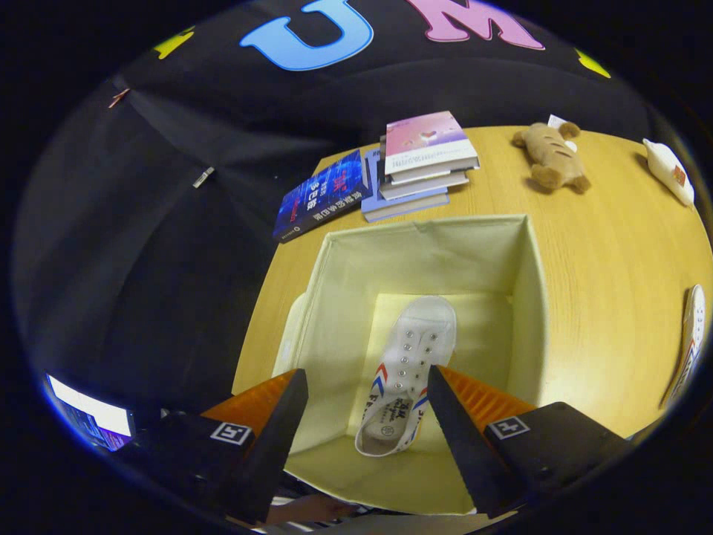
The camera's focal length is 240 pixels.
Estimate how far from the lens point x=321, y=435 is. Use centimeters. Approximately 21.8 cm.
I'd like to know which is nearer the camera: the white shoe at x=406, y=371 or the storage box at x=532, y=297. The storage box.
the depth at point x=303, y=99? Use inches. Approximately 21.9 in.
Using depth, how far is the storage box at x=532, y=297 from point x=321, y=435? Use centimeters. Approximately 27.7 cm.
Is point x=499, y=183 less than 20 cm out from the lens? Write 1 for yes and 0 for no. 0
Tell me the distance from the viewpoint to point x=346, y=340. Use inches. Approximately 10.7 in.
